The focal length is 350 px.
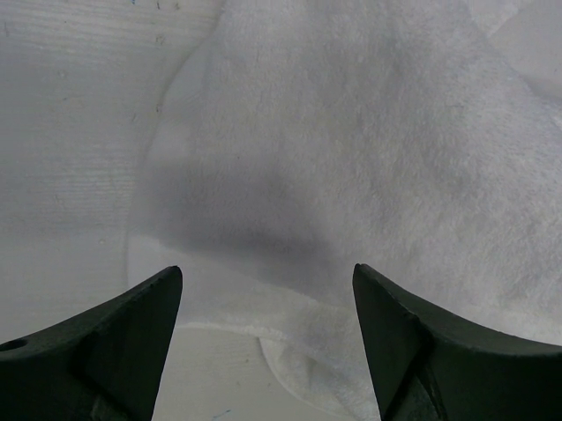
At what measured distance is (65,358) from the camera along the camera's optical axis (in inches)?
2.71

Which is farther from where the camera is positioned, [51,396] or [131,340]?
[131,340]

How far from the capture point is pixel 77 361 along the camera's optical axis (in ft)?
0.24

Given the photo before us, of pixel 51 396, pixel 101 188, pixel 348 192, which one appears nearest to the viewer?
pixel 51 396

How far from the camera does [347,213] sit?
20.8cm

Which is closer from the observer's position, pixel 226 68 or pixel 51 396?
pixel 51 396

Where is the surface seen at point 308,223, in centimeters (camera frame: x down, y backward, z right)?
(0.8, -20.9, 1.7)

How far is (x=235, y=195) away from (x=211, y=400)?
0.16m

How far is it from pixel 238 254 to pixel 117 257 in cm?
6.7

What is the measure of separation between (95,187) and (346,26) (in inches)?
5.90

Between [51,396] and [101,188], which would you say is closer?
[51,396]

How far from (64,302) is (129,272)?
3.9cm

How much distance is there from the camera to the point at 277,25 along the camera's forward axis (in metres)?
0.17

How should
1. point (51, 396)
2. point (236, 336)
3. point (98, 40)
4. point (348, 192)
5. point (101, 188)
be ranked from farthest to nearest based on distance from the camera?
point (236, 336) > point (348, 192) > point (101, 188) > point (98, 40) > point (51, 396)

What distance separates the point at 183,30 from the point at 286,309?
17.4 centimetres

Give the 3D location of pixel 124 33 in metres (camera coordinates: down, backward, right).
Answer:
(-0.078, -0.152, -0.069)

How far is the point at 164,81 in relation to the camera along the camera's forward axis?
163 millimetres

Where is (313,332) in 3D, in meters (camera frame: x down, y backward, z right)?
(0.087, -0.245, 0.023)

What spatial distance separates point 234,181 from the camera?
18.9cm

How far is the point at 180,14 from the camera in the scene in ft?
0.51

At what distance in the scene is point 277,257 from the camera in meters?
0.21

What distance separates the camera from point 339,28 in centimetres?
17.2

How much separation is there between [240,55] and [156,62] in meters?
0.04
